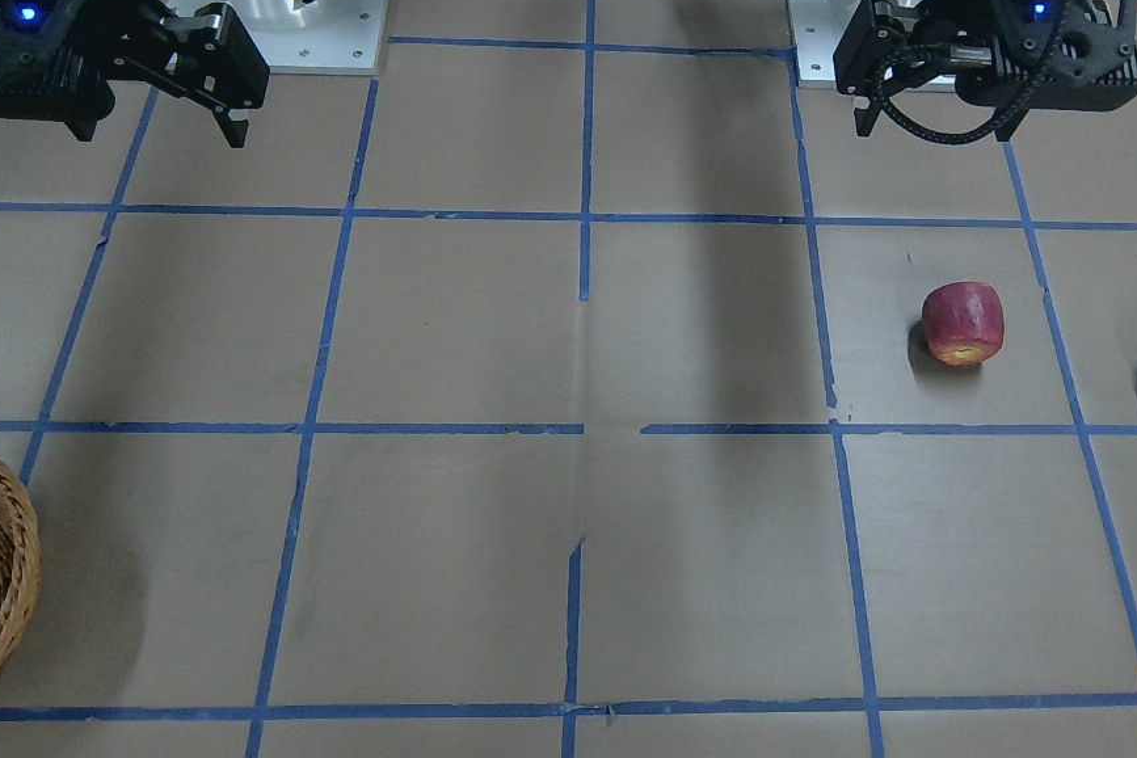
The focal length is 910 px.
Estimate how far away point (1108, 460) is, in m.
0.862
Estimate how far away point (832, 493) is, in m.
0.831
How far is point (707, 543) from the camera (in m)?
0.806
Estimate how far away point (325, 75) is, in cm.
104.8
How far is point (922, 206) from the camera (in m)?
0.998
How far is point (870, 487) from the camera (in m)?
0.835
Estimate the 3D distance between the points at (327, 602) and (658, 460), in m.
0.307
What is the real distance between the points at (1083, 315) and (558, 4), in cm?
69.9
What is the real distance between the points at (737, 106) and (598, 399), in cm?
39.5
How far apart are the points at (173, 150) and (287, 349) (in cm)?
29.2
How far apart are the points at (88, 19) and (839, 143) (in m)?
0.766
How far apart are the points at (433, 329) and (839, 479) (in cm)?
41.6
